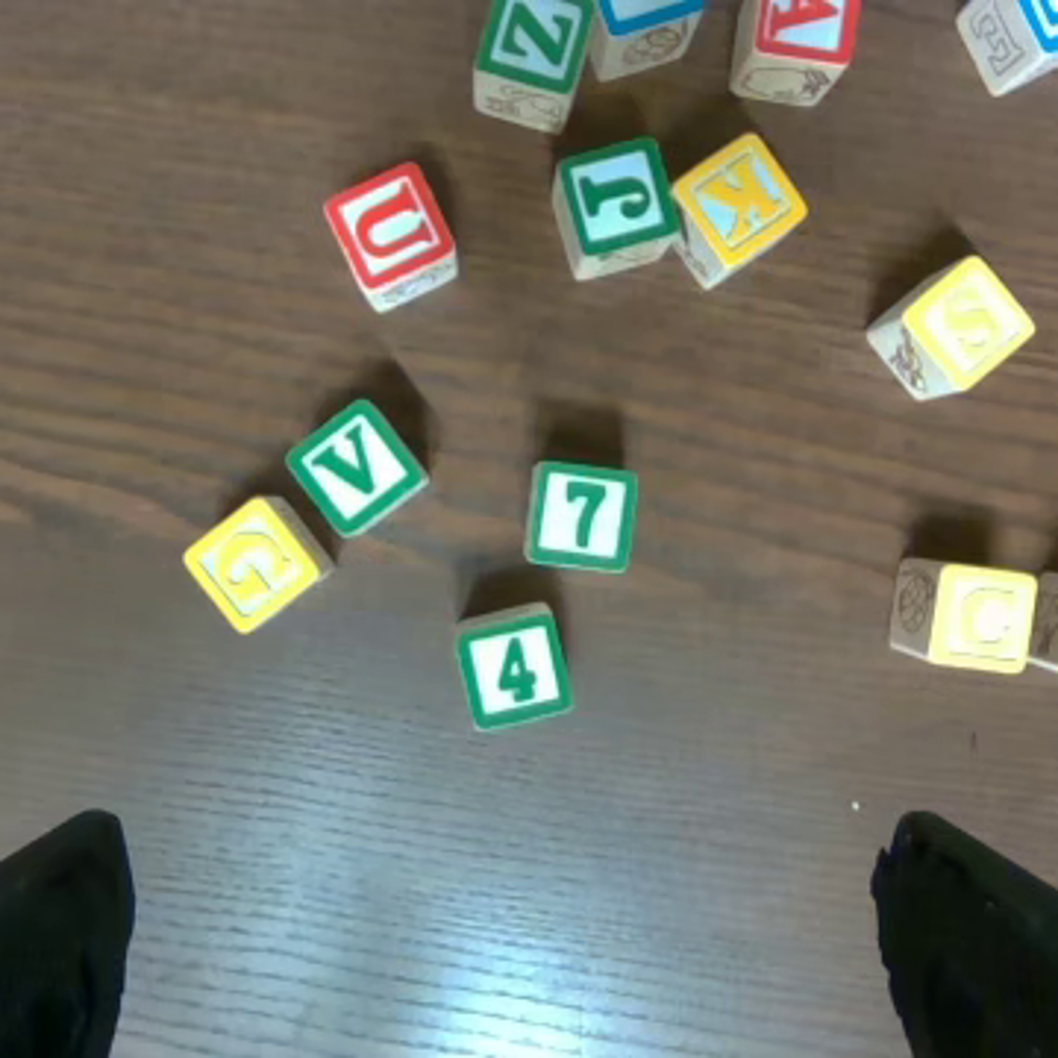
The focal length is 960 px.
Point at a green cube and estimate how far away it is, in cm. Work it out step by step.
Pixel: (357, 468)
Endpoints: (324, 427), (389, 511)
Size in pixels = sqrt((389 - 324)**2 + (511 - 427)**2) = 106 px
Real size ~ 3.1 cm
Distance from the camera = focal length * real size / size in pixels = 960 * 3.1 / 106 = 28.1 cm
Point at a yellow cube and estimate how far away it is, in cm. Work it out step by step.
Pixel: (260, 559)
Endpoints: (209, 598), (303, 526)
Size in pixels = sqrt((303 - 209)**2 + (598 - 526)**2) = 118 px
Real size ~ 3.4 cm
Distance from the camera = focal length * real size / size in pixels = 960 * 3.4 / 118 = 27.7 cm
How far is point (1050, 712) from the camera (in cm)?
31.4
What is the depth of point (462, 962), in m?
0.314
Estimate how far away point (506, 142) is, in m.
0.307
